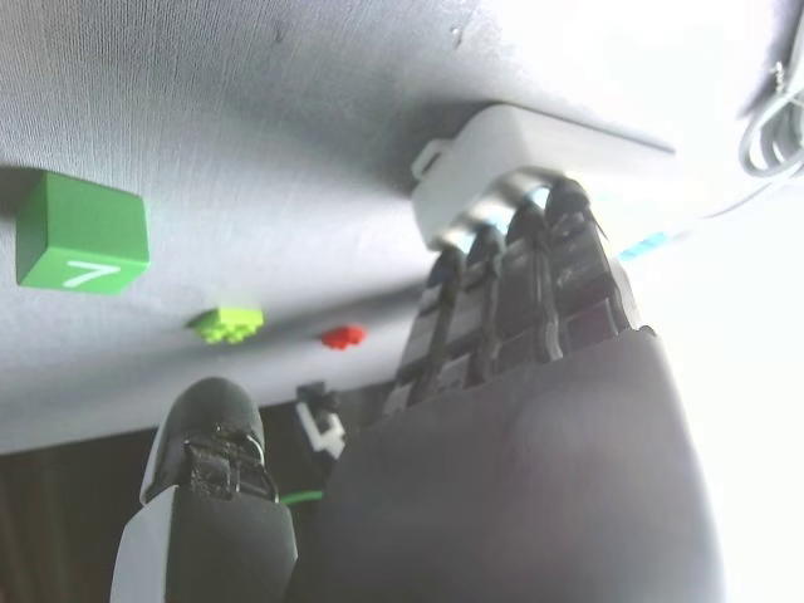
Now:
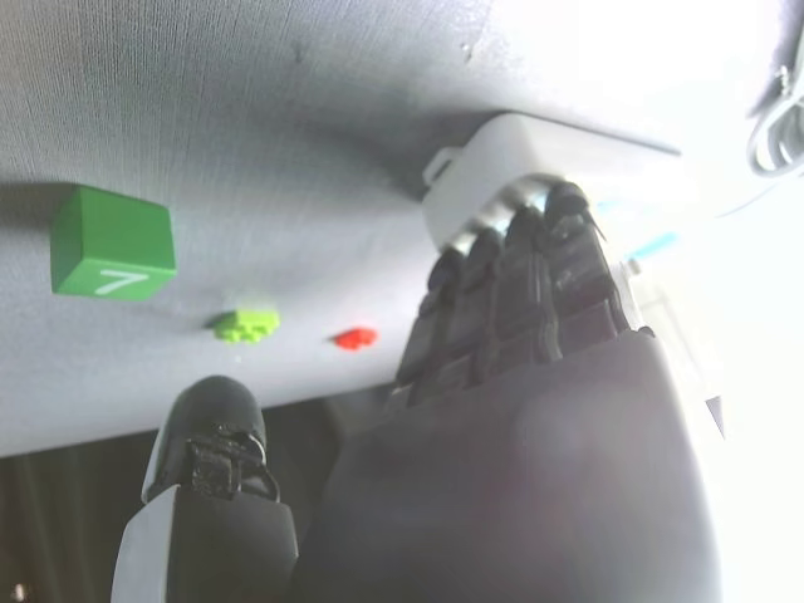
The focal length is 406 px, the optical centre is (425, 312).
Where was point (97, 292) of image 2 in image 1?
[66, 284]
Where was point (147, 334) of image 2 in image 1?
[125, 332]
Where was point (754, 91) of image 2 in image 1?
[746, 88]
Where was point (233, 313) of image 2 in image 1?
[214, 311]
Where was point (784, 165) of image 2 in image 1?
[777, 164]
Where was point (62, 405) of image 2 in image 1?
[38, 405]
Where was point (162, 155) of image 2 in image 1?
[135, 140]
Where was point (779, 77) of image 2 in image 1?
[774, 73]
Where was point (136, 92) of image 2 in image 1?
[104, 70]
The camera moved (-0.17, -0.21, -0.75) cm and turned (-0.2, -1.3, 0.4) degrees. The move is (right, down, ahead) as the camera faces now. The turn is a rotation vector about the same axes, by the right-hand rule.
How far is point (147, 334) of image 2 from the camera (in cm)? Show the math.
Same point in image 1: (125, 332)
Lens distortion: small
Corrected for the turn = (125, 332) rotated by (0.2, 1.3, -0.4) degrees = (139, 332)
Shift in x = 139 - 147 = -8 px, too small to triangulate
Estimated depth ≈ 33.0 cm
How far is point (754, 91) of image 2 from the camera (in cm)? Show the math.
Same point in image 1: (746, 88)
Lens distortion: small
Corrected for the turn = (746, 88) rotated by (0.2, 1.3, -0.4) degrees = (760, 80)
Shift in y = 80 - 91 = -11 px
Pixels from centre = 80 - 312 = -232 px
Depth = (focal length × move down - pixels from centre × move ahead) / shift = (406 × (-0.21) - (-232) × (-0.75)) / (-11) = (-85.26 - 174) / (-11) = -259.26 / (-11) = 23.6 cm
